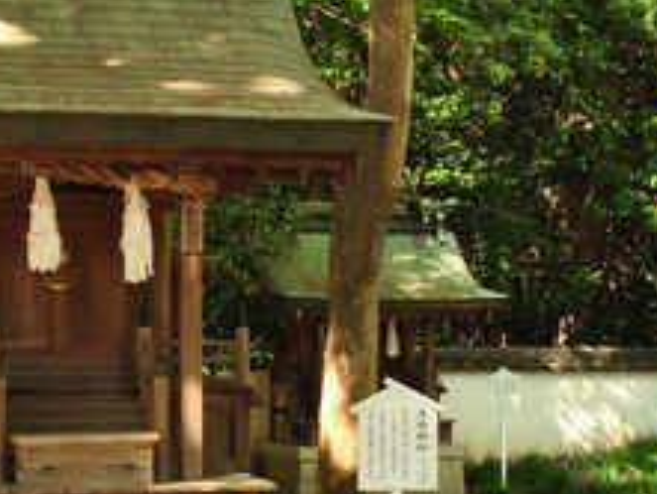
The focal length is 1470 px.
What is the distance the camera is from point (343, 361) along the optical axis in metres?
10.2

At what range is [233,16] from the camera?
27.7 ft

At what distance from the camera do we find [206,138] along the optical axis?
7089mm

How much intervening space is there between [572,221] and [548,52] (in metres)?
5.62

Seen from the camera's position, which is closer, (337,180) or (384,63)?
(337,180)

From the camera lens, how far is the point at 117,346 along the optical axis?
8.09 metres

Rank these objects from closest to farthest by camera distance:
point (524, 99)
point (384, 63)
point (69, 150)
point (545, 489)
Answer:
point (69, 150)
point (384, 63)
point (545, 489)
point (524, 99)

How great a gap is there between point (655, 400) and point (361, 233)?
13535mm

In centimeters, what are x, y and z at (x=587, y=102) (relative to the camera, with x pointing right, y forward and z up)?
(370, 2203, 206)

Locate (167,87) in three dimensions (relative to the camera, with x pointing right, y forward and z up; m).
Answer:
(-0.81, 7.42, 0.80)

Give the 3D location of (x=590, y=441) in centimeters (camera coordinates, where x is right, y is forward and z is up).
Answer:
(388, 2236, -293)

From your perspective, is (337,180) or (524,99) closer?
(337,180)

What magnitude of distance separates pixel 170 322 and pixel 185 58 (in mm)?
1486

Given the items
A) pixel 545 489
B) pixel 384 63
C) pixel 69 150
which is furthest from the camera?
pixel 545 489

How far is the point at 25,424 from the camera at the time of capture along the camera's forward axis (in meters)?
7.67

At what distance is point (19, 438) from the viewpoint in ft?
23.6

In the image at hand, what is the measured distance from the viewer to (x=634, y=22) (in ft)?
68.1

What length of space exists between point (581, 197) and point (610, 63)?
2.79 meters

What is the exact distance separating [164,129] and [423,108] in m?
13.2

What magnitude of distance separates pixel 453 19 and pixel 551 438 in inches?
291

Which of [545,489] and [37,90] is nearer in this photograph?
[37,90]

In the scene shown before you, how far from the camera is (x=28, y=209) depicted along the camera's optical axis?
794cm

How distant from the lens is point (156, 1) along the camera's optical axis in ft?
27.6
